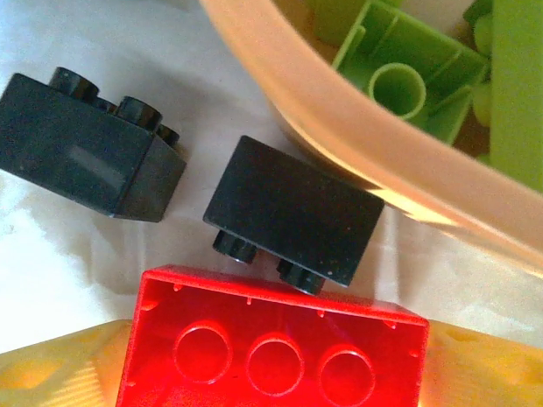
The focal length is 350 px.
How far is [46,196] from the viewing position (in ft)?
0.323

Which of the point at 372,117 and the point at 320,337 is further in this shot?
the point at 320,337

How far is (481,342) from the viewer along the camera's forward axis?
0.245ft

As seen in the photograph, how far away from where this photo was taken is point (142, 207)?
0.263 ft

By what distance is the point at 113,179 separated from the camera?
6.8cm

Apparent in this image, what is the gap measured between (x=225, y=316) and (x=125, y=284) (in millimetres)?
33

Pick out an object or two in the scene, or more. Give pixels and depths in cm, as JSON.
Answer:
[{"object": "red brick", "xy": [272, 345], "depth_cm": 7.6}]

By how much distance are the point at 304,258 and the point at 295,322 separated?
0.027 m

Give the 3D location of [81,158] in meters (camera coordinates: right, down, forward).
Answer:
(-0.038, -0.009, 0.068)

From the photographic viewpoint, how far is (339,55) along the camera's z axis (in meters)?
0.074

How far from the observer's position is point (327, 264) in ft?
0.220

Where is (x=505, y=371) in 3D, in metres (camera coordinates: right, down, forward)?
(0.047, 0.034, 0.068)

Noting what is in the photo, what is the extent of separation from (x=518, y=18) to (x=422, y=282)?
6.7 centimetres

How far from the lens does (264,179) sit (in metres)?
0.068

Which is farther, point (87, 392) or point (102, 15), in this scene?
point (102, 15)

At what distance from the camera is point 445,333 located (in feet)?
0.260

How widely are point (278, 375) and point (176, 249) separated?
1.76 inches

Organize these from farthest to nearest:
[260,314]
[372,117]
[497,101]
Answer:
[260,314] → [497,101] → [372,117]
